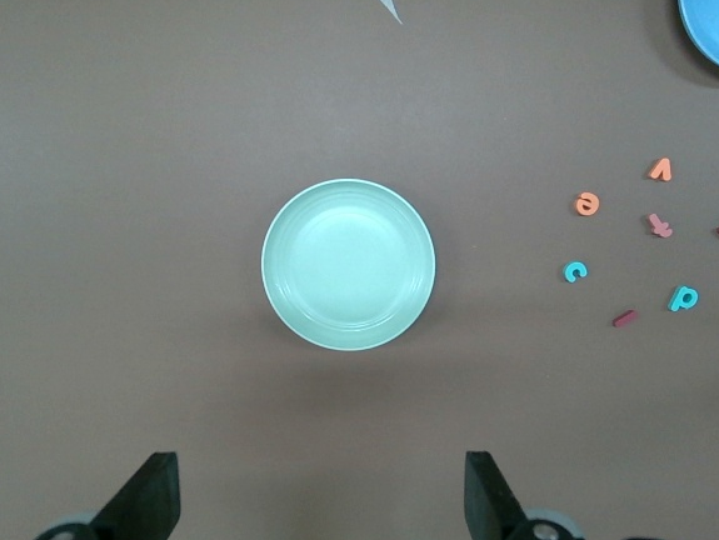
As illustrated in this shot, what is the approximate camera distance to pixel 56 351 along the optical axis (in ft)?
1.967

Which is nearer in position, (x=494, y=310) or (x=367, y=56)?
(x=367, y=56)

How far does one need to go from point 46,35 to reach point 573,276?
66.5cm

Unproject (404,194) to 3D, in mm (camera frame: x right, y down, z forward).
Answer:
(52, -87, 564)

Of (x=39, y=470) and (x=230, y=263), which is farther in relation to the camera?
(x=39, y=470)

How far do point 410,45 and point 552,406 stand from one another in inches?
18.12

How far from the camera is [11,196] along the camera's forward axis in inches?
22.53

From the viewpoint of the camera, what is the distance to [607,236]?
56.7cm

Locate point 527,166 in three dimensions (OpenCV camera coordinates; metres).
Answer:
(0.192, -0.118, 0.557)

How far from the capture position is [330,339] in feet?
1.869

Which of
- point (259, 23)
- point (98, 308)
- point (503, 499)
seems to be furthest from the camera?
point (98, 308)

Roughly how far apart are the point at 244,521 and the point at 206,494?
0.203 feet

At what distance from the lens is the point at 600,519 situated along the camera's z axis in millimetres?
618

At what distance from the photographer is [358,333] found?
1.880ft

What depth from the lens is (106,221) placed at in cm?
57.5

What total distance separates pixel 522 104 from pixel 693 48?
19.2 cm

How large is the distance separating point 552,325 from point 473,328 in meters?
0.095

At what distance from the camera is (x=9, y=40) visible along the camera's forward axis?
54.7 cm

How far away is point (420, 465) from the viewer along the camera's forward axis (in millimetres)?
611

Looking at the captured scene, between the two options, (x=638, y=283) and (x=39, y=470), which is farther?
(x=39, y=470)

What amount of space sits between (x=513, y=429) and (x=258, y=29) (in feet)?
1.844

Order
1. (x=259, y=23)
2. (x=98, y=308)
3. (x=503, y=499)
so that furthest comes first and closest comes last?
(x=98, y=308) > (x=259, y=23) > (x=503, y=499)

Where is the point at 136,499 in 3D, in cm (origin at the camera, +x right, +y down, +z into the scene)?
(-5.6, 5.8, 12.0)
